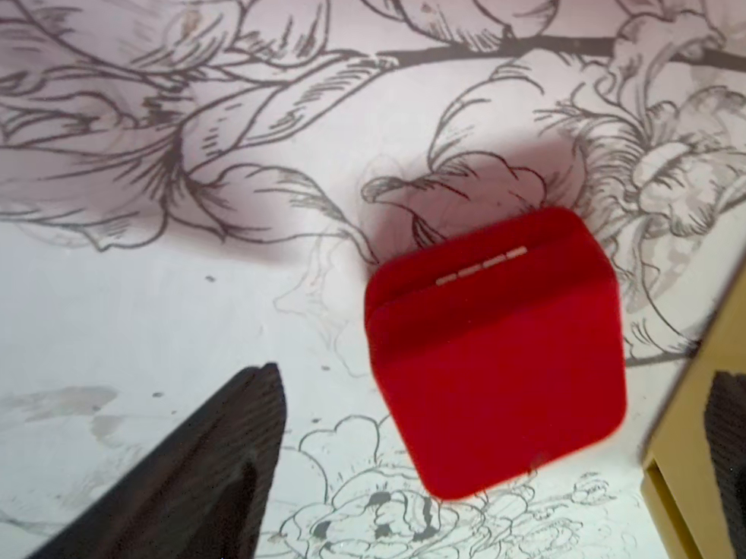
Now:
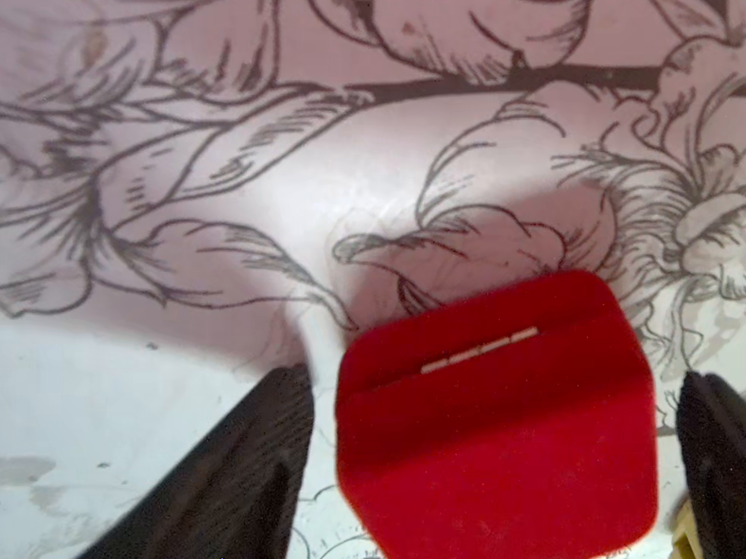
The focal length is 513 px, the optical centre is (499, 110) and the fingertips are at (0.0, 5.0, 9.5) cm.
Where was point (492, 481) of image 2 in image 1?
[494, 369]
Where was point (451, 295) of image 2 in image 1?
[454, 231]
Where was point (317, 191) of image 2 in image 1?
[351, 139]
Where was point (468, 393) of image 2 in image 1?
[472, 295]
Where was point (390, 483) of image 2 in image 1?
[412, 366]
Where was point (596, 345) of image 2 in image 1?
[573, 254]
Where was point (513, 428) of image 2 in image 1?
[510, 319]
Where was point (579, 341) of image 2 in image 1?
[559, 252]
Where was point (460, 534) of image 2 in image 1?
[468, 420]
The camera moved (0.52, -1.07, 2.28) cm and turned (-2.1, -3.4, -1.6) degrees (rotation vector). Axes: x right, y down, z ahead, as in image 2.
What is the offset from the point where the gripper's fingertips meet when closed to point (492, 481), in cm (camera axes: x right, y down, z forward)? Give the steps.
Same point in image 1: (494, 369)
Lens distortion: small
With the camera's turn undone = (494, 369) rotated by (2.1, 3.4, 1.6) degrees = (517, 346)
Disparity in y = 346 - 481 = -135 px
Pixels from centre = 346 - 110 = 236 px
Depth = (focal length × move down - pixels from centre × move ahead) / disparity = (513 × (-1.07) - 236 × 2.28) / (-135) = (-548.91 - 538.08) / (-135) = -1086.99 / (-135) = 8.1 cm
Right of the camera ≈ -0.1 cm
Down from the camera ≈ 5.5 cm
From the fingertips = (right, down, depth) - fingertips = (-0.1, 5.5, 8.1) - (0.0, 5.0, 9.5) = (-0.1, 0.5, -1.4) cm
Would closing now pinch that exact spot? yes
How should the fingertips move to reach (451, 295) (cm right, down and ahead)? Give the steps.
Same point in image 1: (454, 231)
Lens distortion: small
With the camera's turn undone = (454, 231) rotated by (2.1, 3.4, 1.6) degrees = (482, 210)
Disparity in y = 210 - 295 = -85 px
Pixels from centre = 210 - 110 = 100 px
Depth = (focal length × move down - pixels from centre × move ahead) / disparity = (513 × (-1.07) - 100 × 2.28) / (-85) = (-548.91 - 228) / (-85) = -776.91 / (-85) = 9.1 cm
Right of the camera ≈ -0.9 cm
Down from the camera ≈ 3.1 cm
From the fingertips = (right, down, depth) - fingertips = (-0.9, 3.1, 9.1) - (0.0, 5.0, 9.5) = (-0.9, -1.9, -0.4) cm
Would closing now pinch that exact spot? no
